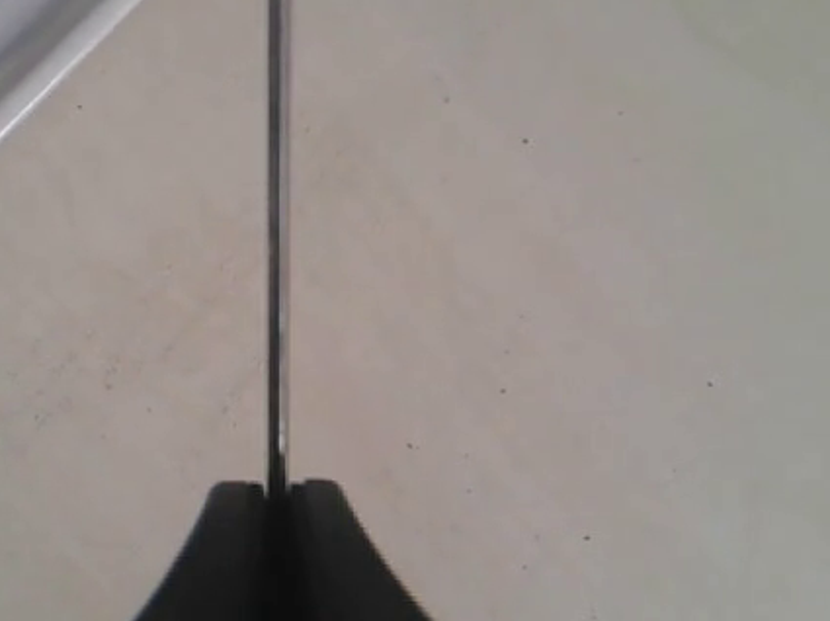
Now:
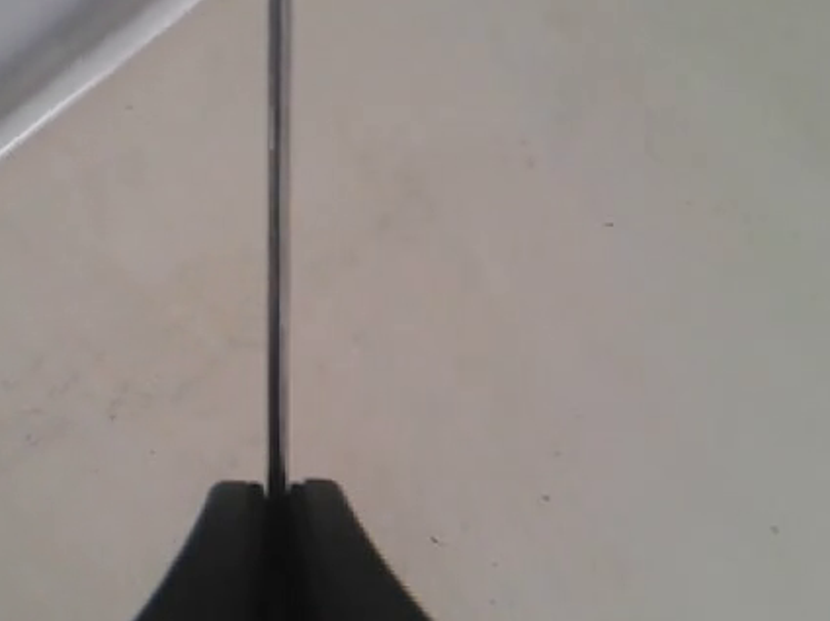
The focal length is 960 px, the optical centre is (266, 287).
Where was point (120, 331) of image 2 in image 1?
[105, 308]
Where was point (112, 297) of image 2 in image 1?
[94, 278]
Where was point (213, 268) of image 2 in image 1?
[183, 239]
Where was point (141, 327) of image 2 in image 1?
[124, 301]
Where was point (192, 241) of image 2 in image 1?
[160, 217]
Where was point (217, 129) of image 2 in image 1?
[169, 113]
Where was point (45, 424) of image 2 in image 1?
[49, 401]
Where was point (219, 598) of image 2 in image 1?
on the gripper
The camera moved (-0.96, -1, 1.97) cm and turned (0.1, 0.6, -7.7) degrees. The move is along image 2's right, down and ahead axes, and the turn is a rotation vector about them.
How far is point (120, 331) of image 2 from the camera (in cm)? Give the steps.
In image 1: (105, 308)
Lens distortion: small
With the camera's turn undone = (105, 308) rotated by (-0.1, -0.6, 7.7) degrees = (93, 287)
Shift in y = 287 - 331 = -44 px
Pixels from centre = 287 - 287 = 0 px
Depth = (focal length · move down - pixels from centre · move ahead) / shift = (960 · (-1) - 0 · 1.97) / (-44) = (-960 - 0) / (-44) = -960 / (-44) = 21.8 cm
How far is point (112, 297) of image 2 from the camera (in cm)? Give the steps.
In image 1: (94, 278)
Lens distortion: small
With the camera's turn undone = (94, 278) rotated by (-0.1, -0.6, 7.7) degrees = (86, 256)
Shift in y = 256 - 297 = -41 px
Pixels from centre = 256 - 287 = -31 px
Depth = (focal length · move down - pixels from centre · move ahead) / shift = (960 · (-1) - (-31) · 1.97) / (-41) = (-960 - (-61.07)) / (-41) = -898.93 / (-41) = 21.9 cm
